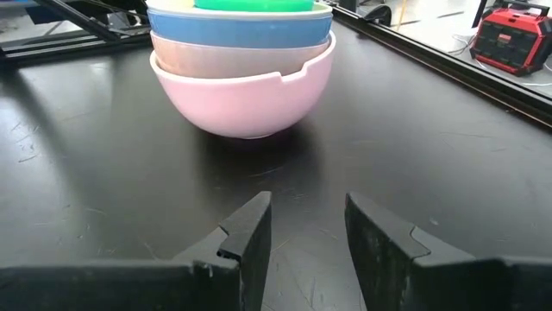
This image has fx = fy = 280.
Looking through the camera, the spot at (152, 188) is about 10.1in away.
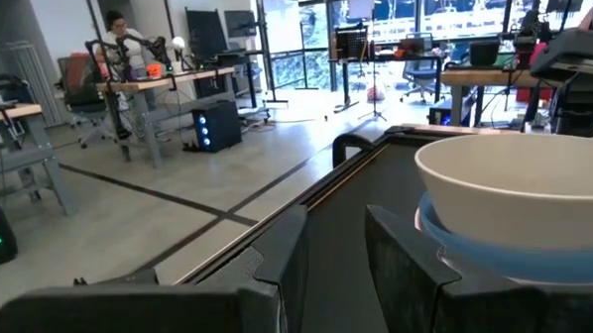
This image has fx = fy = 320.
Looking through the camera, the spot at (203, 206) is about 92.6in away.
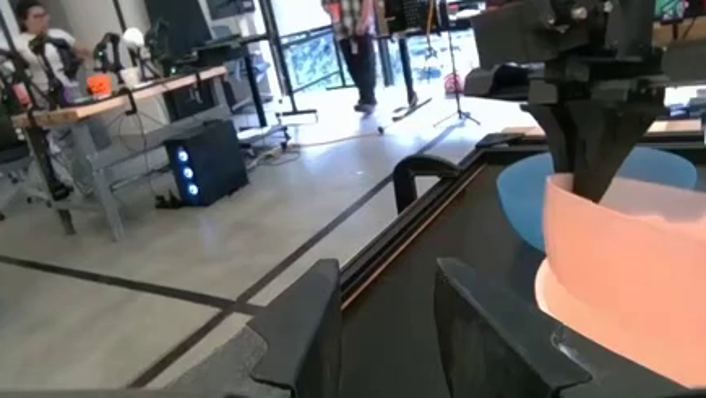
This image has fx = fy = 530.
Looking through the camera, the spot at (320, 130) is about 187.7in away.
